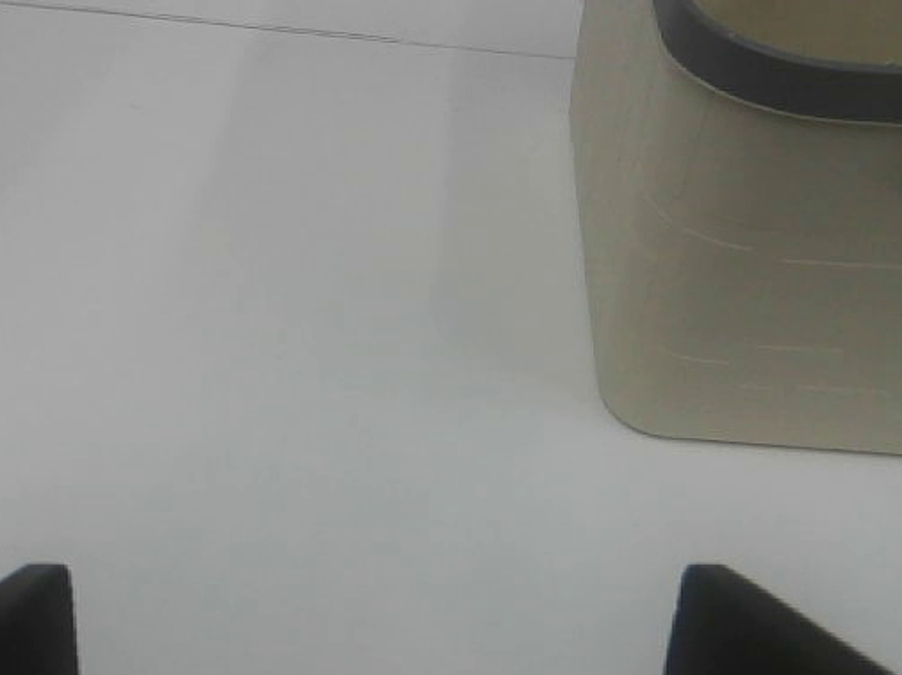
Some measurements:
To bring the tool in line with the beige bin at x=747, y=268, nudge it right.
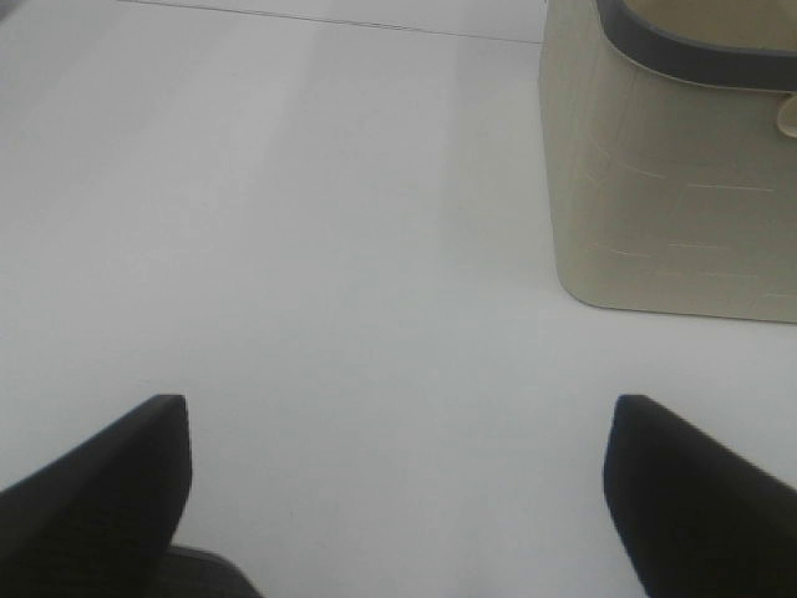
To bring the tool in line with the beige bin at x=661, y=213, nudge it right.
